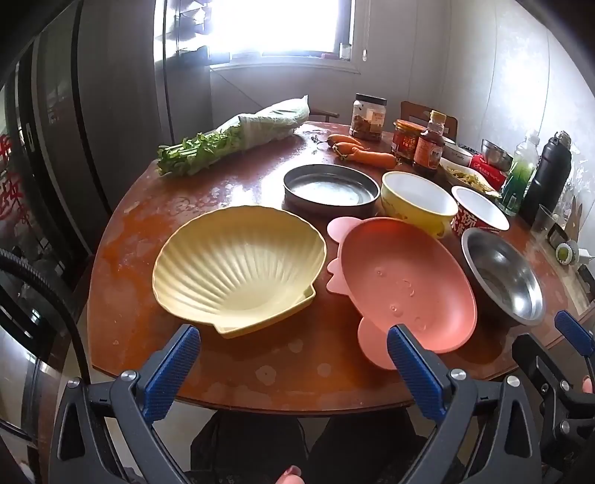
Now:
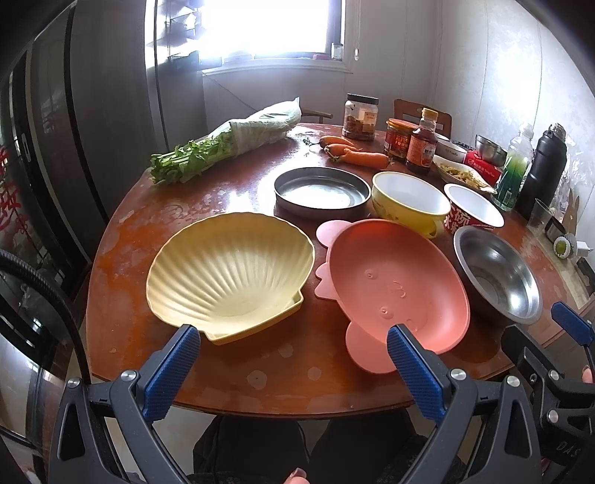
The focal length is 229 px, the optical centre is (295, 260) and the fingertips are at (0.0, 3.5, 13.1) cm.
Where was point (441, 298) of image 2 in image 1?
[449, 298]
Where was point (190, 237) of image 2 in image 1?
[199, 229]
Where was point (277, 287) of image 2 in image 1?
[288, 281]
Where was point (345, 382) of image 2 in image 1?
[355, 379]
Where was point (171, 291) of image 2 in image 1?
[178, 283]
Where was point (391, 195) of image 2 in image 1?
[401, 194]
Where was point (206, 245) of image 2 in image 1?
[215, 237]
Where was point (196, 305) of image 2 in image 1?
[204, 298]
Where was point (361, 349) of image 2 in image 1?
[373, 345]
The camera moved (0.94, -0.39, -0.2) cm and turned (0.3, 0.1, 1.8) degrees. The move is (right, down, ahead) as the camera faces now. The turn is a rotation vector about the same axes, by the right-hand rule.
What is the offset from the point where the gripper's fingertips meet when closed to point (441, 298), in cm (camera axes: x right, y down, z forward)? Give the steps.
In image 1: (449, 298)
Lens distortion: too large to triangulate
Depth ~ 18.8 cm
Right of the camera ~ 14.3 cm
Down from the camera ~ 3.7 cm
Offset = (right, down, depth) - fingertips = (14.3, 3.7, 18.8) - (0.0, 3.5, 13.1) = (14.3, 0.2, 5.7) cm
Would closing now pinch that exact spot? no
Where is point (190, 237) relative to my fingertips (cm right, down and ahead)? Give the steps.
In image 1: (199, 229)
Lens distortion: small
Corrected for the turn = (199, 229) rotated by (-0.3, -0.1, -1.8) degrees = (198, 233)
Shift in x = 198 - 190 = 8 px, too small to triangulate
Depth ~ 21.9 cm
Right of the camera ~ -10.8 cm
Down from the camera ~ -2.4 cm
Offset = (right, down, depth) - fingertips = (-10.8, -2.4, 21.9) - (0.0, 3.5, 13.1) = (-10.8, -5.9, 8.8) cm
Would closing now pinch that exact spot? no
